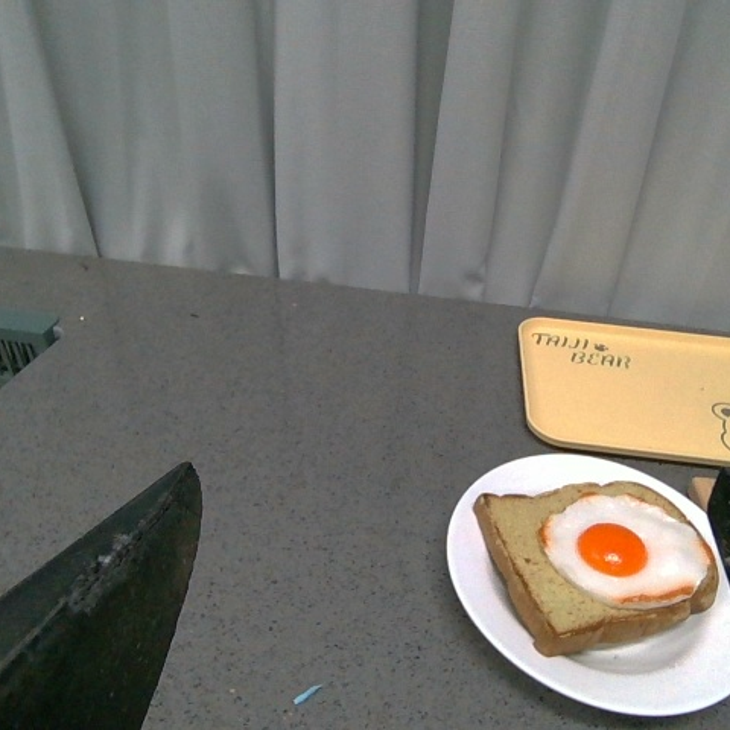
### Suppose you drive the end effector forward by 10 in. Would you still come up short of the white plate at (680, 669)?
no

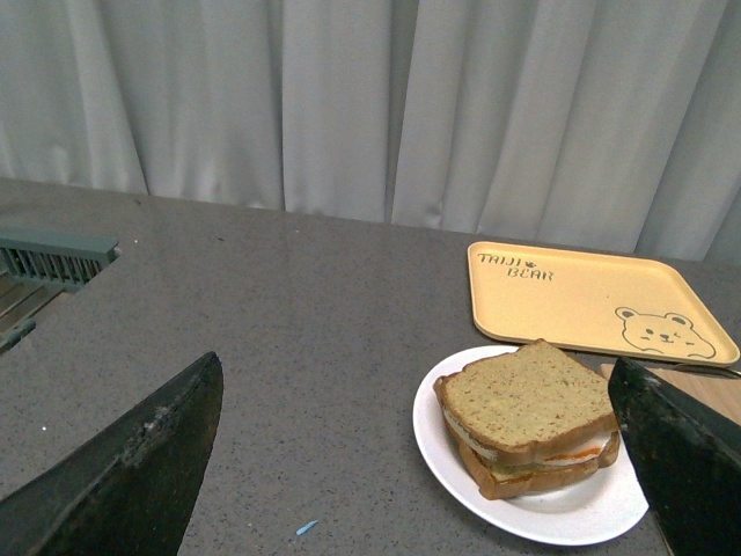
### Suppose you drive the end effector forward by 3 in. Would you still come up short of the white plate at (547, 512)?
yes

